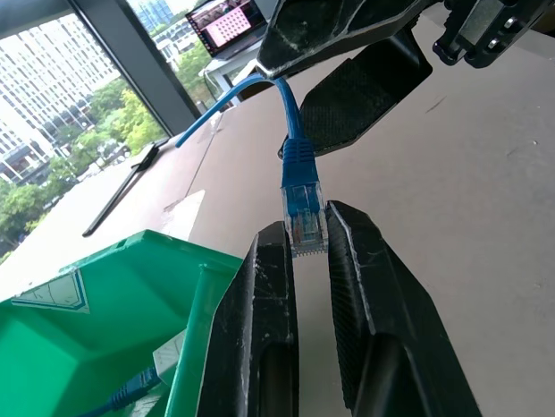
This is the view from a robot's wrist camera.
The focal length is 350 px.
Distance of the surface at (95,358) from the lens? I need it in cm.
24.8
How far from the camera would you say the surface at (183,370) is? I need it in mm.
150
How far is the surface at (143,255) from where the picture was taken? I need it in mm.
201
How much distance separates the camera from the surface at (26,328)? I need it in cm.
23.0
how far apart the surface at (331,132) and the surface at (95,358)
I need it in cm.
23.0
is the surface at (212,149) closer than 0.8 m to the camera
Yep
